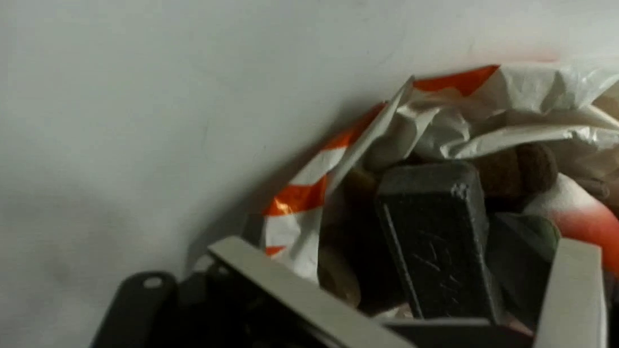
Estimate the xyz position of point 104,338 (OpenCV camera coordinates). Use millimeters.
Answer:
(-42, 34, 84)

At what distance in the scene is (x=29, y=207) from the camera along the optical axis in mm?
332

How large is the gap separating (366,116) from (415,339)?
18.3cm

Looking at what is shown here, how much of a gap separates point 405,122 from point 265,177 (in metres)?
0.12

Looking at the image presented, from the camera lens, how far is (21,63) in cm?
25.2

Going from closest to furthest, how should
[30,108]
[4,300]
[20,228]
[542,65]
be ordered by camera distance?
[542,65], [30,108], [20,228], [4,300]

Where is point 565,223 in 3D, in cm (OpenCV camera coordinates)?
(13.5, 2.6, 22.3)

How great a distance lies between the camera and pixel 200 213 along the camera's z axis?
0.34m

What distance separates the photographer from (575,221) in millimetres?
223

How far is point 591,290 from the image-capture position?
101 mm

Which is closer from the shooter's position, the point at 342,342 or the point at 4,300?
the point at 342,342

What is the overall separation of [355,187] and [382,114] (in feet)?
0.17

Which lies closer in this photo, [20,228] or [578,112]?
[578,112]

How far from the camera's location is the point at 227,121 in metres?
0.28

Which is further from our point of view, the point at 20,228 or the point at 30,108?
the point at 20,228

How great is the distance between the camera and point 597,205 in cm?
23.0

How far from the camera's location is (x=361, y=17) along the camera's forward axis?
0.767ft

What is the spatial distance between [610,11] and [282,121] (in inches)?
7.71

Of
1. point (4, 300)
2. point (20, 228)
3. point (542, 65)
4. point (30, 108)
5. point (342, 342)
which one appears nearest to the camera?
point (342, 342)

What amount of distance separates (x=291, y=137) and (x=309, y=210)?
0.06m

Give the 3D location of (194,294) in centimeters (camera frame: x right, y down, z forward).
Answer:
(-3.0, 3.2, 11.0)

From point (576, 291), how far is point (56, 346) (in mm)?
543

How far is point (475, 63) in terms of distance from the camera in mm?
250
